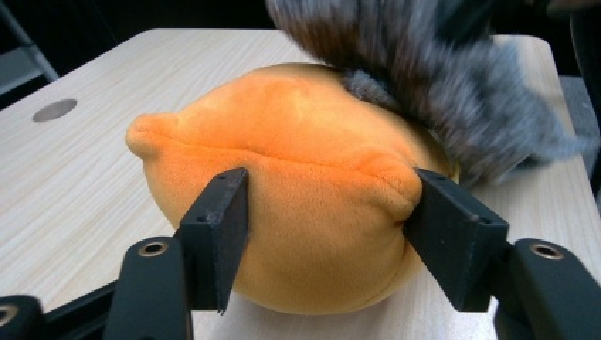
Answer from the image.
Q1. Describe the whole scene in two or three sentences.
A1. An orange, lemon-shaped plush sits between two black gripper fingers above a pale wood-grain table. Behind it is a blurry, furry grey-brown item next to something dark. The area beyond the table is mostly dark.

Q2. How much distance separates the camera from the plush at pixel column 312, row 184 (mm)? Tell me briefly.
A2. About 86 millimeters from the camera.

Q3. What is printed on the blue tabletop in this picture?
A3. The tabletop is pale wood-grain, not blue.

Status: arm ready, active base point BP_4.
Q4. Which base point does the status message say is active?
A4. BP_4

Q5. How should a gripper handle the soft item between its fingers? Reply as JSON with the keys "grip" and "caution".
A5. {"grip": "close gently on both sides", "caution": "avoid squeezing hard, since the soft body deforms"}

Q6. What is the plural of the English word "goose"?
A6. Geese

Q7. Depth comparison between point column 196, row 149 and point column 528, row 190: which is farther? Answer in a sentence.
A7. It's point column 528, row 190.

